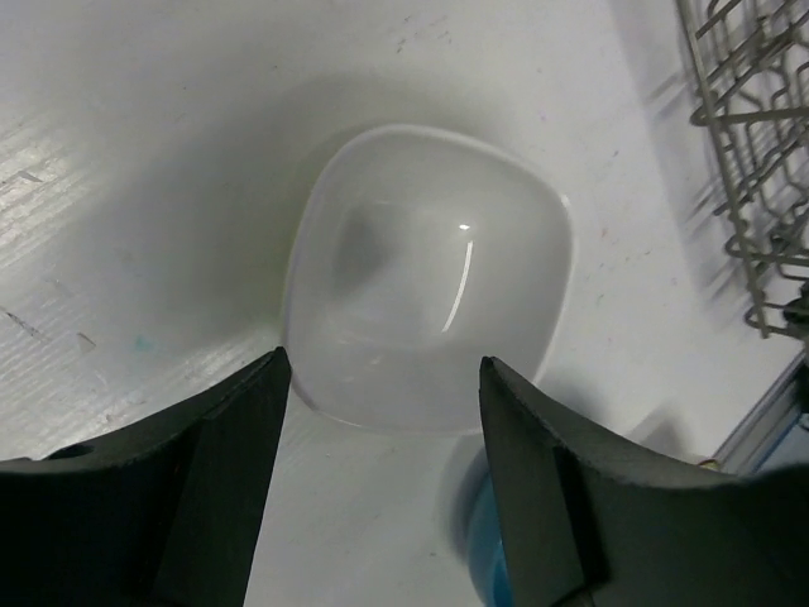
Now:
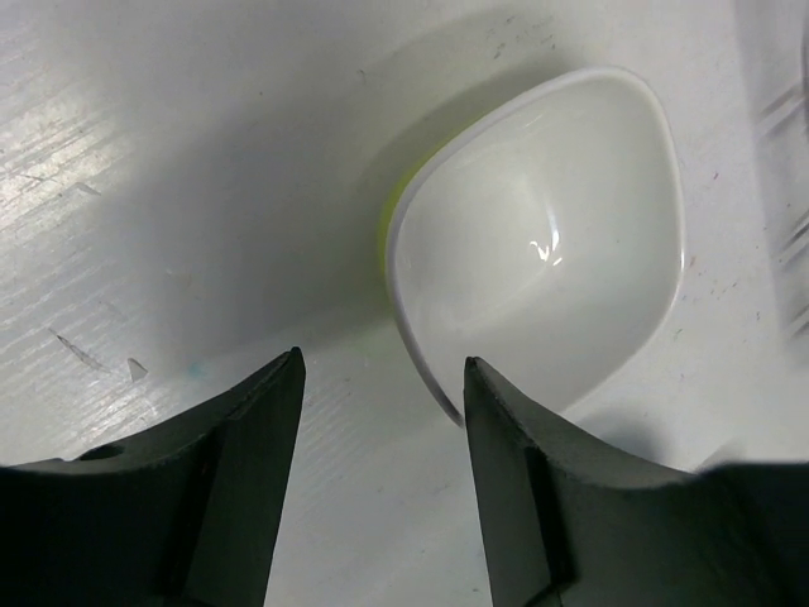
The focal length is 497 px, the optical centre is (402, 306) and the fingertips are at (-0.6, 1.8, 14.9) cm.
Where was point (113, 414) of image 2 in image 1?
[64, 385]
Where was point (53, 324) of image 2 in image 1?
[4, 302]
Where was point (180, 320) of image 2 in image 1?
[123, 296]
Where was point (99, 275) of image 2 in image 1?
[47, 256]
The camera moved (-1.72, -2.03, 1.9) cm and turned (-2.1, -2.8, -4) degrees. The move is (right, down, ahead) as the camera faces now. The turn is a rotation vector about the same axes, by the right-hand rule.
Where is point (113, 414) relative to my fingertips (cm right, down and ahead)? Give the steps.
In image 1: (64, 385)
Lens distortion: small
Corrected for the turn = (64, 385) rotated by (2.1, 2.8, 4) degrees = (96, 342)
Parallax in y = 342 - 414 = -72 px
Pixels from centre = 342 - 306 = 36 px
Depth = (focal length × move down - pixels from centre × move ahead) / parallax = (497 × (-2.03) - 36 × 1.9) / (-72) = (-1008.91 - 68.4) / (-72) = -1077.31 / (-72) = 15.0 cm
Right of the camera ≈ -8.9 cm
Down from the camera ≈ 3.3 cm
From the fingertips = (right, down, depth) - fingertips = (-8.9, 3.3, 15.0) - (-0.6, 1.8, 14.9) = (-8.3, 1.5, 0.1) cm
Between the fingers? no
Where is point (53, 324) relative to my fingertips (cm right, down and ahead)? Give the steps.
In image 1: (4, 302)
Lens distortion: small
Corrected for the turn = (4, 302) rotated by (2.1, 2.8, 4) degrees = (43, 258)
Parallax in y = 258 - 324 = -66 px
Pixels from centre = 258 - 306 = -48 px
Depth = (focal length × move down - pixels from centre × move ahead) / parallax = (497 × (-2.03) - (-48) × 1.9) / (-66) = (-1008.91 - (-91.2)) / (-66) = -917.71 / (-66) = 13.9 cm
Right of the camera = (x - centre x) × depth / focal length = (53 - 402) × 13.9 / 497 = -9.8 cm
Down from the camera = (y - centre y) × depth / focal length = (324 - 306) × 13.9 / 497 = 0.5 cm
From the fingertips = (right, down, depth) - fingertips = (-9.8, 0.5, 13.9) - (-0.6, 1.8, 14.9) = (-9.2, -1.3, -1.0) cm
Between the fingers? no
